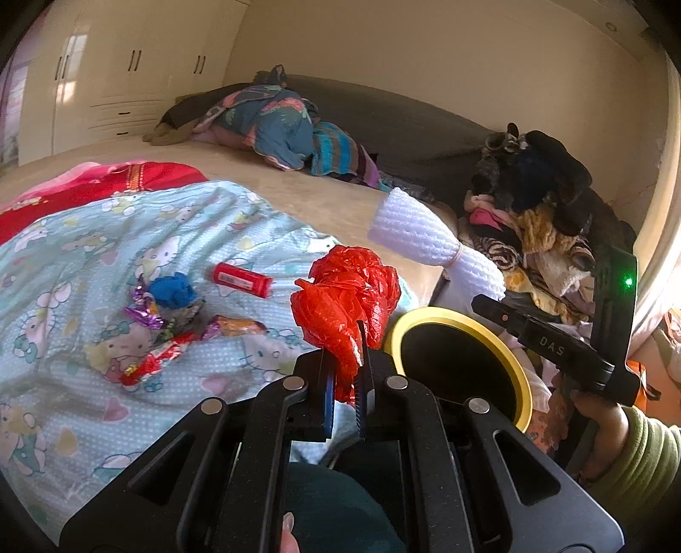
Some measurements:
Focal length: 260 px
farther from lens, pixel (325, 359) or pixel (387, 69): pixel (387, 69)
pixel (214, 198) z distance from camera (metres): 0.57
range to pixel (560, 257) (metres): 0.79
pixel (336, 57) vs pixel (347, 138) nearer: pixel (347, 138)
